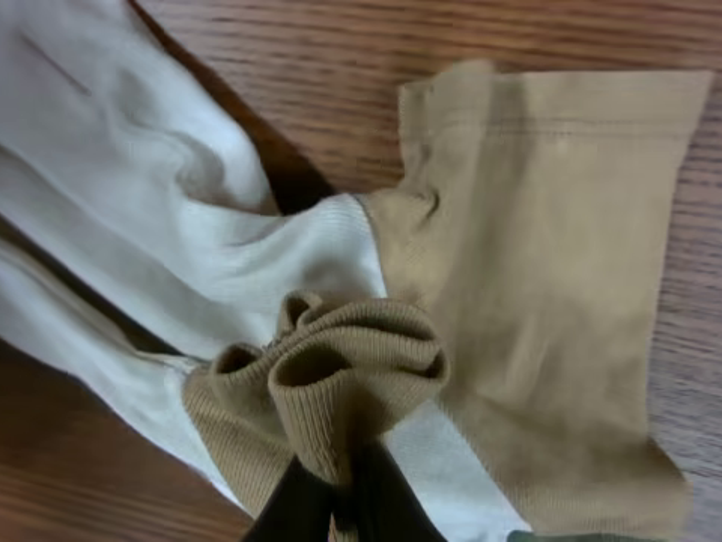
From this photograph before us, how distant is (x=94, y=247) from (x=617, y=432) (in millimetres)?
161

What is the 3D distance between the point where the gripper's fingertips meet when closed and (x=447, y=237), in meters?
0.058

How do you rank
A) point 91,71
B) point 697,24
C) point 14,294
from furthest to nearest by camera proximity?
point 14,294 > point 91,71 > point 697,24

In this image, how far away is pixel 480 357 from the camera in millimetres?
134

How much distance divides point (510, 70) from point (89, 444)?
18.3 cm

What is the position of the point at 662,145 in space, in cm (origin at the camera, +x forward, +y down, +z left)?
(11.3, -2.9, -7.0)

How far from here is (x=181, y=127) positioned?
0.129 m

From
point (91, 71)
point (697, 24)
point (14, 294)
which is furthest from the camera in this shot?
point (14, 294)

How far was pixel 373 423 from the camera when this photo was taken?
3.93 inches

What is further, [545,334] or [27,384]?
[27,384]

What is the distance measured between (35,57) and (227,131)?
0.195 ft

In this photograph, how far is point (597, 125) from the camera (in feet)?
0.374

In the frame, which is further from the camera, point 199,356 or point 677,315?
point 199,356

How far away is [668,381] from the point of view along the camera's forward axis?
0.430 feet

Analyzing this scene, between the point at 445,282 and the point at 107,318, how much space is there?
105 millimetres

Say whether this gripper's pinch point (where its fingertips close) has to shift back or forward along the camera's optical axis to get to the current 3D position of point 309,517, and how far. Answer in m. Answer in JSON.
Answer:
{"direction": "back", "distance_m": 0.035}

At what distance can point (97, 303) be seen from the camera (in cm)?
15.0

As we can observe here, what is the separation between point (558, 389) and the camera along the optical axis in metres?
0.135

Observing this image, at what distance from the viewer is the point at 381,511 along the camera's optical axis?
0.201ft

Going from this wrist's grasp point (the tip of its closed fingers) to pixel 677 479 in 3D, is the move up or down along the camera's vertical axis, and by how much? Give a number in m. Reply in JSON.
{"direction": "down", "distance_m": 0.024}

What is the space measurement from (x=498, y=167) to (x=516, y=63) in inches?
0.95

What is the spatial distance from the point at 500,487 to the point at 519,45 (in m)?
0.120

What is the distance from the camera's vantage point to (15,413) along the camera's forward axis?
0.176m

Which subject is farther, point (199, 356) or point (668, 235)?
point (199, 356)

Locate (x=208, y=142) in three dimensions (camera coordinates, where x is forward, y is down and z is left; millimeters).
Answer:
(129, -34, 41)

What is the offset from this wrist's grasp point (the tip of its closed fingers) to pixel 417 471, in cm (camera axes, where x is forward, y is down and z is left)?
(5.3, 2.6, -1.9)

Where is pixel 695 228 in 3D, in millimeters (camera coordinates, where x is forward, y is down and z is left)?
(119, -10, -81)
